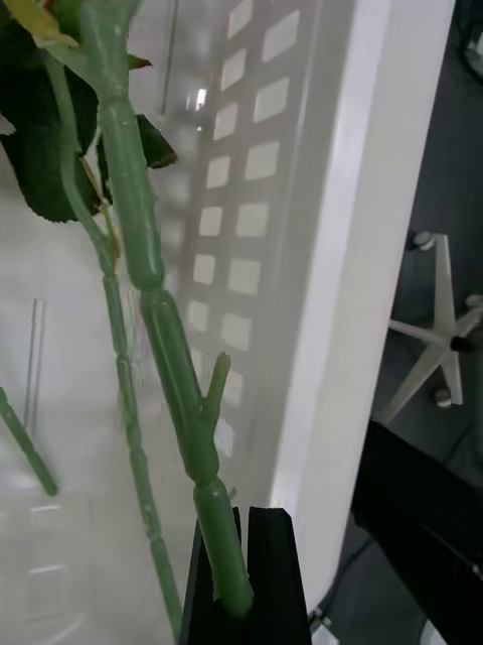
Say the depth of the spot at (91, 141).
Its depth is about 151 mm.

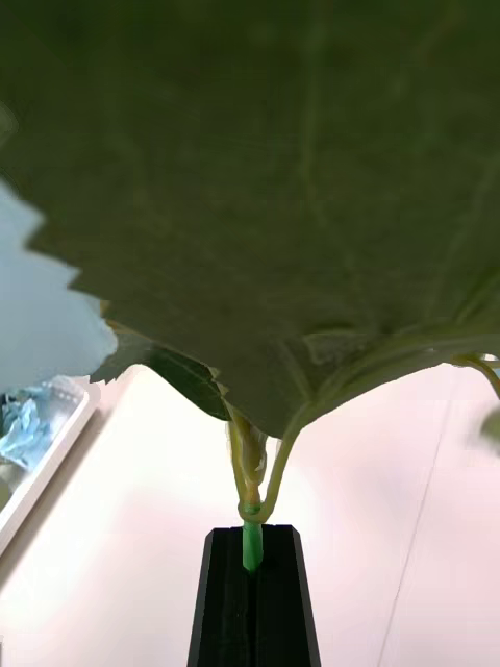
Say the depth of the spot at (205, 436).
Its depth is about 483 mm.

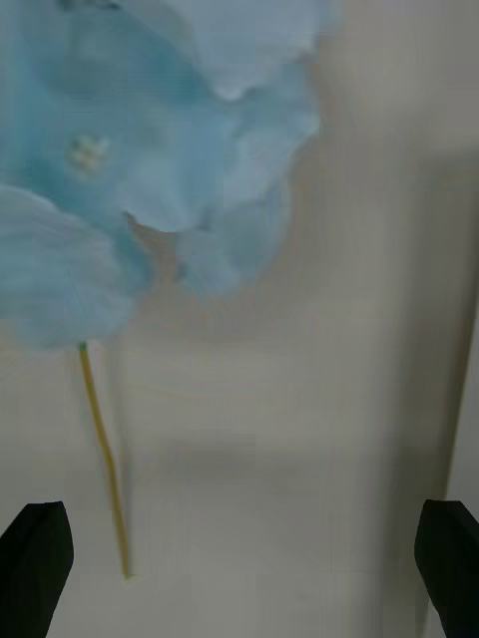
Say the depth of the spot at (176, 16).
Its depth is about 129 mm.

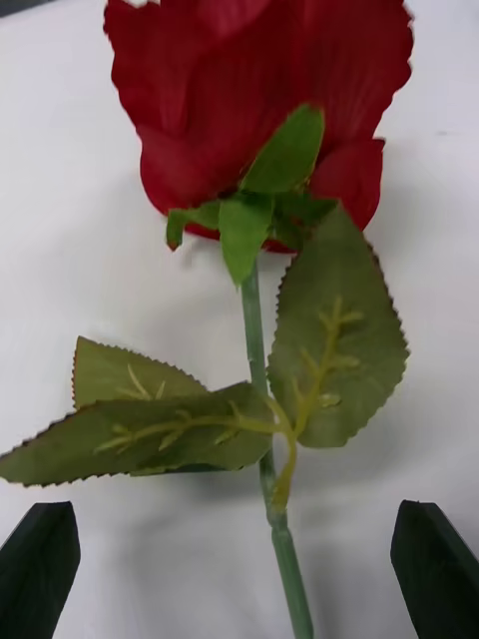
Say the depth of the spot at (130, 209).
Its depth is about 165 mm.

